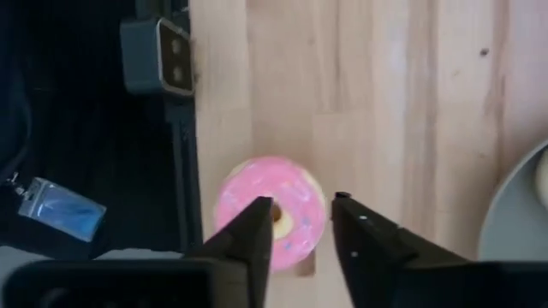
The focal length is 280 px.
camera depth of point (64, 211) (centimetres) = 44.8
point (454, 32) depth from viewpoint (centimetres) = 19.9
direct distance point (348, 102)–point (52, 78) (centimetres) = 44.5
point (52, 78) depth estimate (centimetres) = 41.1
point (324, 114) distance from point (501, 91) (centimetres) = 13.0
